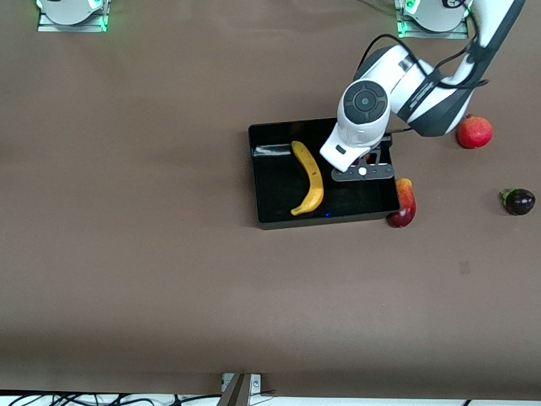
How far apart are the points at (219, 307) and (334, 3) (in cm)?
90.0
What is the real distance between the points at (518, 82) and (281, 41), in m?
0.652
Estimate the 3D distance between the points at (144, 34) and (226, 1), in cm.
25.5
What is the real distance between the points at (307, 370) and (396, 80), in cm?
63.9
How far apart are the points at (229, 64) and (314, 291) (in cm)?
64.3
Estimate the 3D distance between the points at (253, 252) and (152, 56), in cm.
61.0
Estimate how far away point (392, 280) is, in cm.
103.5
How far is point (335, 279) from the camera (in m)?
1.037
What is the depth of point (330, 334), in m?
0.998
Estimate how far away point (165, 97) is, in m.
1.192
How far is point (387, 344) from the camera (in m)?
0.990
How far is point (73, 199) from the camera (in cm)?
110.0
